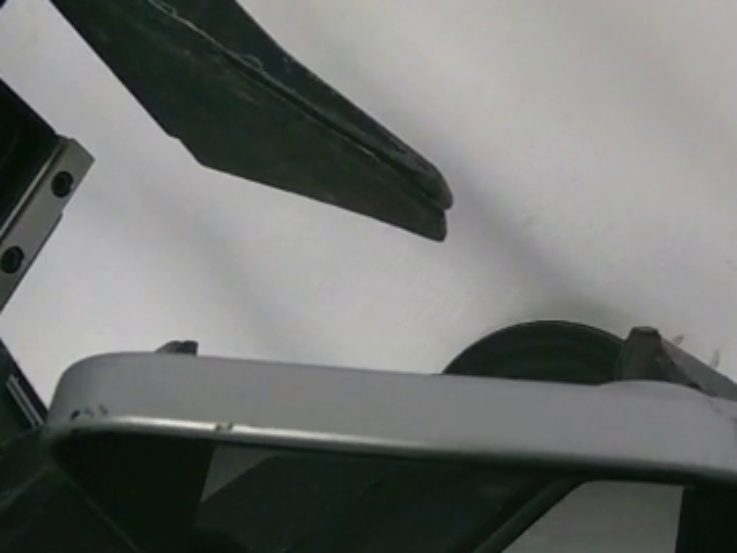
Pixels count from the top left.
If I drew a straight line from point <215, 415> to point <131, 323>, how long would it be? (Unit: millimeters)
Straight line: 368 millimeters.
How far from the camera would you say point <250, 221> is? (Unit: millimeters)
Its depth is about 422 millimeters.
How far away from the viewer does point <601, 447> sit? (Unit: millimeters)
Somewhere near 79 millimeters.
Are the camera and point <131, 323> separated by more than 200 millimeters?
Yes.
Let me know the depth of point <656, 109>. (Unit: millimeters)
About 363 millimeters.
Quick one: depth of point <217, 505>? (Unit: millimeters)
92 millimeters or so.
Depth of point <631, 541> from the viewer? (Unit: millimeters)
Around 91 millimeters.
